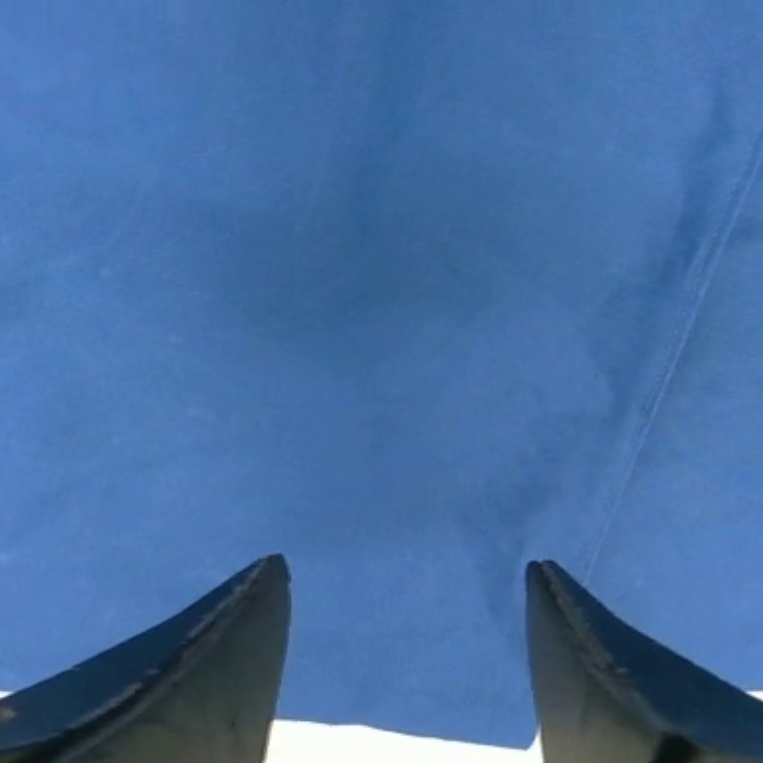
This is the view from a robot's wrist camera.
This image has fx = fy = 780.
Compared with the jaws, the blue cloth near (x=302, y=298) is off to the left.
The fingertips would draw even with the blue cloth near (x=302, y=298) after a forward move of 3.2 inches.
